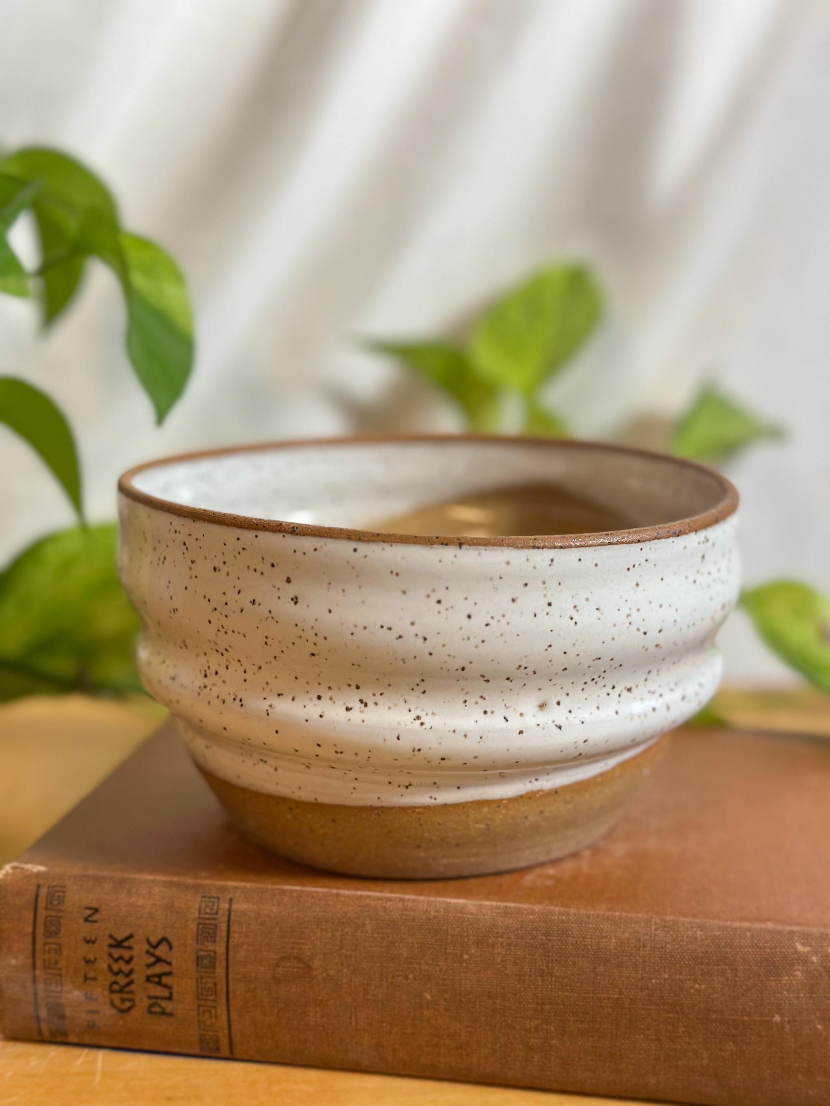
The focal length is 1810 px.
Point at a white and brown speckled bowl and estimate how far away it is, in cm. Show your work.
Position in the image: (425, 640)
Edge pixels: (142, 636), (717, 654)
Apparent size = sqrt((717 - 142)^2 + (654 - 636)^2) = 575 px
True size: about 13.5 cm
Depth = focal length * true size / apparent size = 1810 * 13.5 / 575 = 42.5 cm
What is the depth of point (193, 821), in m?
0.48
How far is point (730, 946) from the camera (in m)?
0.42
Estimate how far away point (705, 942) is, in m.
0.42
